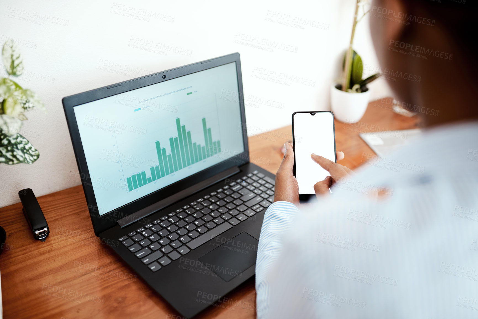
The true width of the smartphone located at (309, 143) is 8.0 centimetres.
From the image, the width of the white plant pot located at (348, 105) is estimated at 9.2 centimetres.
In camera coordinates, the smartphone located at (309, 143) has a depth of 82.0 centimetres.
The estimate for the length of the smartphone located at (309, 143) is 17.0 centimetres.
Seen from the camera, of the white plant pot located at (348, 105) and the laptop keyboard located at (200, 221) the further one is the white plant pot.
